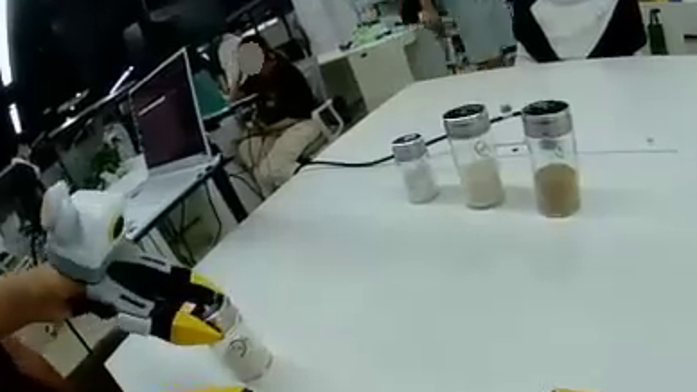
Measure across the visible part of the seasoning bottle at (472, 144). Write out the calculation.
Physical size: about 12.9 cm
Edges: (463, 107), (488, 208)
Size in pixels = sqrt((488 - 463)^2 + (208 - 107)^2) = 104 px
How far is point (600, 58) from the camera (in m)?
0.907
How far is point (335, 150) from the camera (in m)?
0.872
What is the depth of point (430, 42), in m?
3.871
